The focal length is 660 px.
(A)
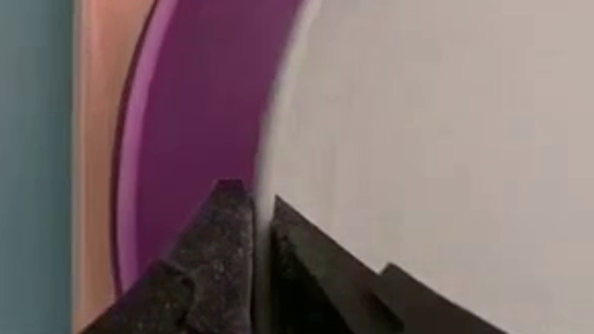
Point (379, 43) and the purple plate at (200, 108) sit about 3.8 cm from each other.
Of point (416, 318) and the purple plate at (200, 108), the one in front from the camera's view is point (416, 318).
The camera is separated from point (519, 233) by 15.1 cm.
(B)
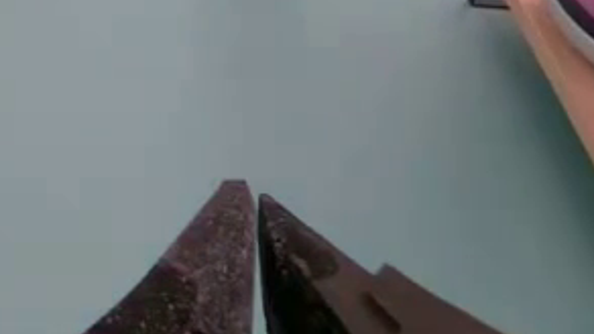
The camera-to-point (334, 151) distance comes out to 41.1 cm.
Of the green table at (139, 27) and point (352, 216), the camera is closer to point (352, 216).
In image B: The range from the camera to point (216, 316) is 6.5 cm.
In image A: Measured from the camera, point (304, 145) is 12.0 cm away.
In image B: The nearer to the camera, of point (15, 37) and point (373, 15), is point (15, 37).
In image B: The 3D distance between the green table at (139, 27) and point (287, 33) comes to 10.5 cm.
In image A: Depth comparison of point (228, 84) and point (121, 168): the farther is point (228, 84).
